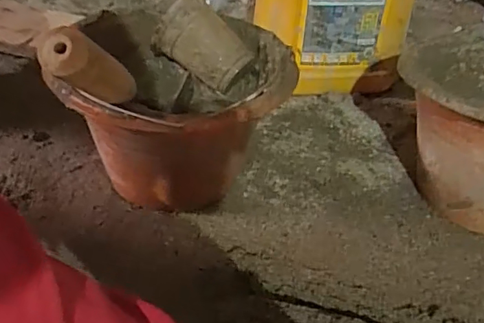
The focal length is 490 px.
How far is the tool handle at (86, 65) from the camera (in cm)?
36.9
